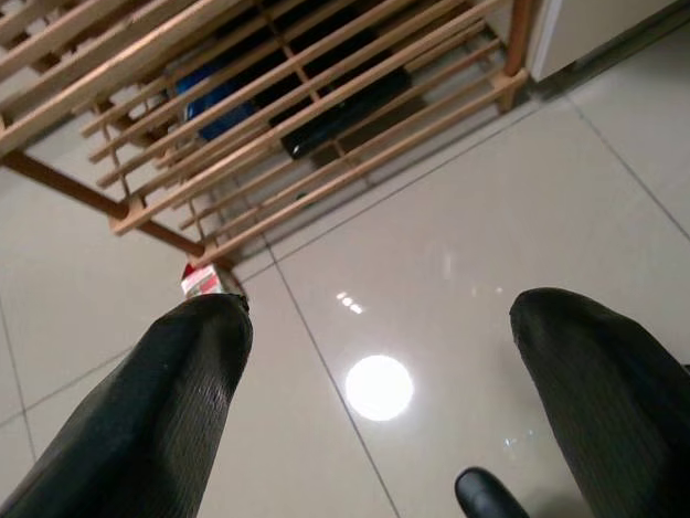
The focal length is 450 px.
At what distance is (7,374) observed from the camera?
2.926ft

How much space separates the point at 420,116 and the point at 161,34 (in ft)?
1.618

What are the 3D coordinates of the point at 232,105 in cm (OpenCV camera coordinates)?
(-13.8, -18.9, 55.8)

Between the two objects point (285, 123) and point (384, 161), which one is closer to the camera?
point (285, 123)

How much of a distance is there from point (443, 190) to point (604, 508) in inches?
28.82

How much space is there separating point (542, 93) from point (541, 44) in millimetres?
128

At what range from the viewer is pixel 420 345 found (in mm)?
721

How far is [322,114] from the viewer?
2.320ft

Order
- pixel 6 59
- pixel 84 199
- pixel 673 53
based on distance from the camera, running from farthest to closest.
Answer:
pixel 673 53, pixel 84 199, pixel 6 59

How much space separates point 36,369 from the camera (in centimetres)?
87.6

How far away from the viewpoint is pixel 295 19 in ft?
1.793

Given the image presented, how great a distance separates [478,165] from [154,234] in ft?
1.755

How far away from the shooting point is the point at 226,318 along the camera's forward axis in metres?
0.085

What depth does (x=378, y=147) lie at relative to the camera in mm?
809

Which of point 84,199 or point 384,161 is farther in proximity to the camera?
point 384,161

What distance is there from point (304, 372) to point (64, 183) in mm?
448

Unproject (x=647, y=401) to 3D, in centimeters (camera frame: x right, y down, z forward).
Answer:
(4.1, 1.9, 6.0)

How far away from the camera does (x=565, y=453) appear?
8.4 centimetres

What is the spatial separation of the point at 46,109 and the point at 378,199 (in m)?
0.519

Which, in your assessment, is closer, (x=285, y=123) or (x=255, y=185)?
(x=285, y=123)

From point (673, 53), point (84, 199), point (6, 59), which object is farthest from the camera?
point (673, 53)

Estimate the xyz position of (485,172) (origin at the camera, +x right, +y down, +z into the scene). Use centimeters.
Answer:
(23.9, -14.6, 76.4)

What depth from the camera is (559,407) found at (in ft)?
0.276
